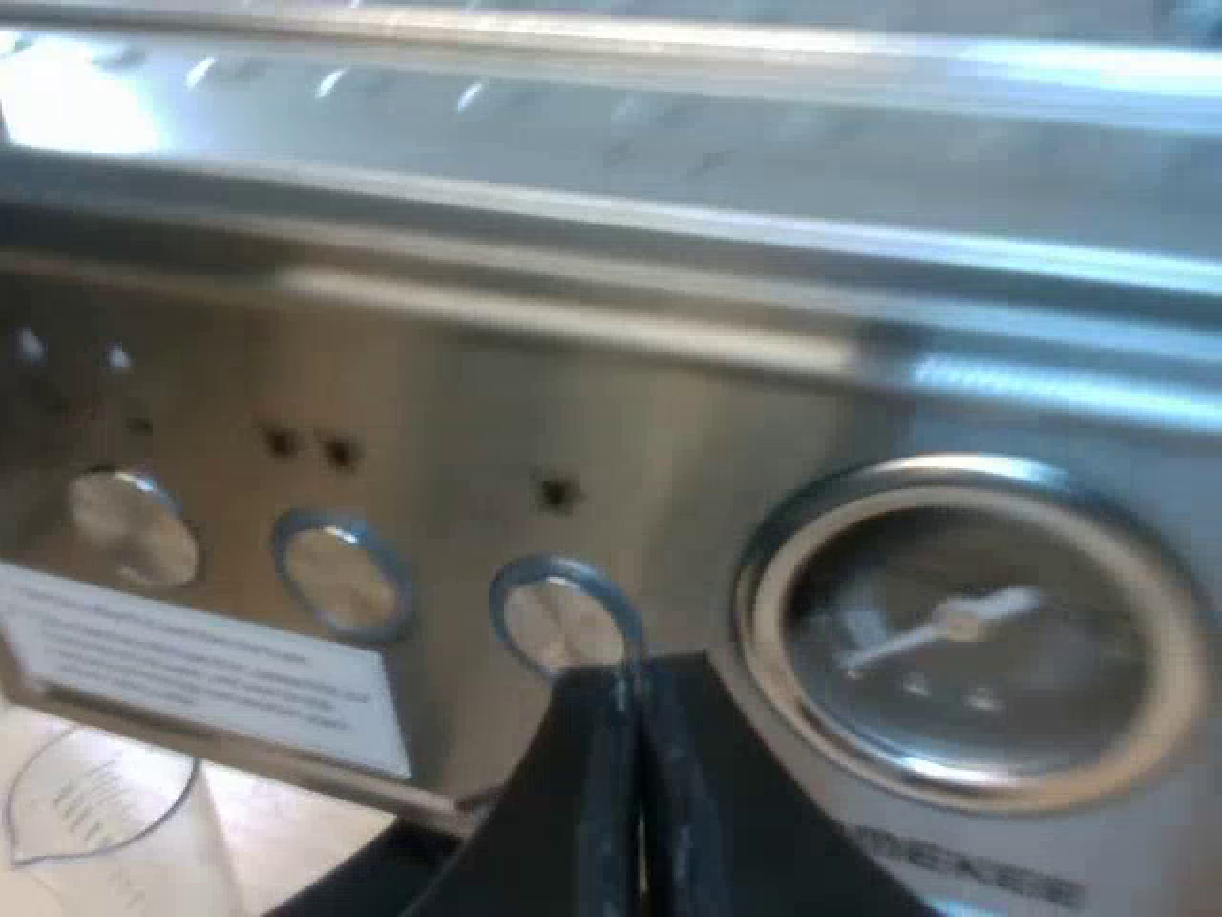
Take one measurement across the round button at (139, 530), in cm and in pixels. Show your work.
Real size ≈ 1.9 cm
Edge pixels: (84, 475), (189, 580)
Size in the image = sqrt((189 - 84)^2 + (580 - 475)^2) = 148 px
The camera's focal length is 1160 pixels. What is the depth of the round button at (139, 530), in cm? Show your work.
Distance from the camera = focal length * real size / size in the image = 1160 * 1.9 / 148 = 14.9 cm
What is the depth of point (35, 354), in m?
0.140
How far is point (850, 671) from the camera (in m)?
0.129
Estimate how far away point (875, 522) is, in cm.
11.6
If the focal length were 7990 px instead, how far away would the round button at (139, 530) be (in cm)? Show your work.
Distance from the camera = focal length * real size / size in the image = 7990 * 1.9 / 148 = 102.6 cm
